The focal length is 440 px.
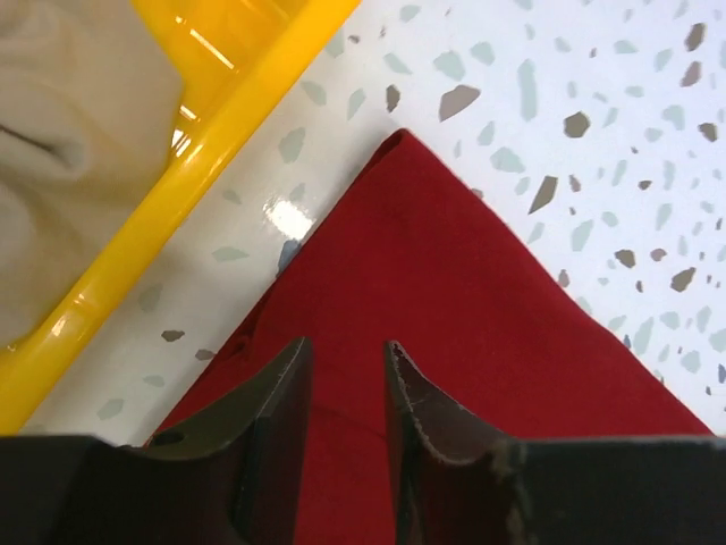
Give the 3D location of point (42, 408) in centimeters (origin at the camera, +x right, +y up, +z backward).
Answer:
(-13.0, -5.2, -17.4)

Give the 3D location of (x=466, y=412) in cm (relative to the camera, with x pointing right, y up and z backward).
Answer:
(1.9, -2.7, -8.8)

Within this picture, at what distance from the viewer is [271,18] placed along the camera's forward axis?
0.183 m

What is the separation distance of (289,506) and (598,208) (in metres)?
0.243

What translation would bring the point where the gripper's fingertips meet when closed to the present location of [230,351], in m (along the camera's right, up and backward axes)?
(-0.053, -0.009, -0.046)

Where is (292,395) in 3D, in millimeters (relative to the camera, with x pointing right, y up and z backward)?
(-19, -30, -109)

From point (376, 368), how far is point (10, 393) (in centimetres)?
14.9

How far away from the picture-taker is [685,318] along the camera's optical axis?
30.6 cm

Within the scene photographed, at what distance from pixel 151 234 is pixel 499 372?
0.199 meters

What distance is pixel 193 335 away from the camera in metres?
0.191

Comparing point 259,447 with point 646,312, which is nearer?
point 259,447

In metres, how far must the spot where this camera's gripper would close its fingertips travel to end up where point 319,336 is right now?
0.068

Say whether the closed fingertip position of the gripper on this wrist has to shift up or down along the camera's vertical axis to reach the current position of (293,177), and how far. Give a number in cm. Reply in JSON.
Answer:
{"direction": "up", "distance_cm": 6.9}

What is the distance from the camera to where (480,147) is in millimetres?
231

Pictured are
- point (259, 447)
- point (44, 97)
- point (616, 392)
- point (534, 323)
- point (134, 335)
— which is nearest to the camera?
point (259, 447)

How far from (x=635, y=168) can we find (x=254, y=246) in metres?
0.236

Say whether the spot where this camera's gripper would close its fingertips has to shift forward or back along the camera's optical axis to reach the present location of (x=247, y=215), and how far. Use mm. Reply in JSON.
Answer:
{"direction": "forward", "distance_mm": 45}

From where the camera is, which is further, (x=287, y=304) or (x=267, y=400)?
(x=287, y=304)

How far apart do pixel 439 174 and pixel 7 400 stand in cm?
18.5

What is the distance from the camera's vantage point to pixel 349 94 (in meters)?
0.203

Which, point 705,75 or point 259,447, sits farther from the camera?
point 705,75

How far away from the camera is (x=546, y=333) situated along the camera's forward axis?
25.8 cm

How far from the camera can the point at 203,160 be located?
127 mm

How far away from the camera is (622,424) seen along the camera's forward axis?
0.955 feet

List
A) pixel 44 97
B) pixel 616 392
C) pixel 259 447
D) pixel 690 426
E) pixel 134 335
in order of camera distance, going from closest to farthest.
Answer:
pixel 259 447, pixel 44 97, pixel 134 335, pixel 616 392, pixel 690 426

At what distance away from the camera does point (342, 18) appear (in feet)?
0.451

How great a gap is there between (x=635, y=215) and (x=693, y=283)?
7.7 cm
